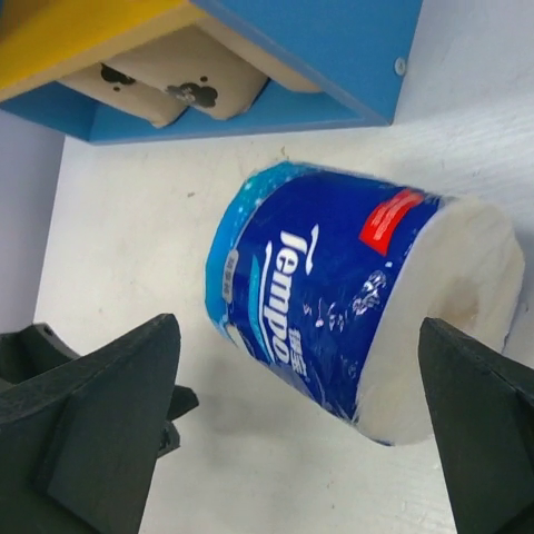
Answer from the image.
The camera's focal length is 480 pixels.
Input: Are the gripper fingertips closer than 0.9 inches to the roll seen at (x=352, y=255)?
Output: no
Input: Is the yellow board seen at (x=60, y=36) still farther away than 6.9 inches along the line the tool tip is pointing?
Output: yes
Input: Estimate the left/right move needed to align the gripper with the yellow board seen at (x=60, y=36). (in inches)
Output: left: 7.0 inches
